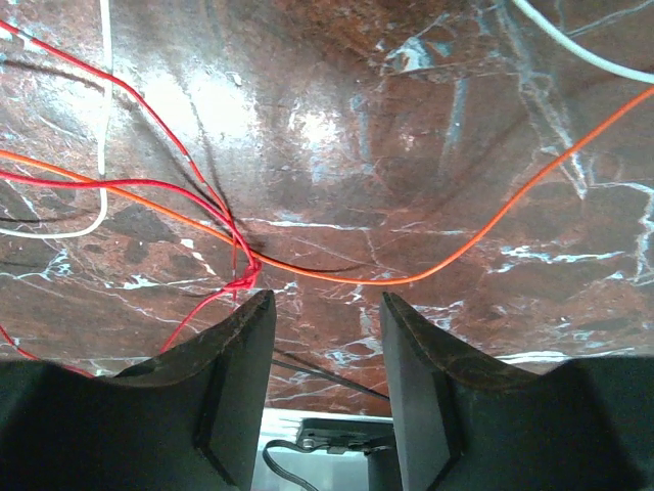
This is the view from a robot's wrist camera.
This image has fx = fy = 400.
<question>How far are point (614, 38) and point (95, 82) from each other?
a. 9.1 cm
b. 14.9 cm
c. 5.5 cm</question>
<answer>b</answer>
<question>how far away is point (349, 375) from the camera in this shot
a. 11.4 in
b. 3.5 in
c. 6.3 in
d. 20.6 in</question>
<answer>a</answer>
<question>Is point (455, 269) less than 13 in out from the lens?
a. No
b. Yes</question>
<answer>b</answer>
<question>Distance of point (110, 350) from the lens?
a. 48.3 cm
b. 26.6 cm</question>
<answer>b</answer>
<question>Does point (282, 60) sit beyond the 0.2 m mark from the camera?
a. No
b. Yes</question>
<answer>a</answer>
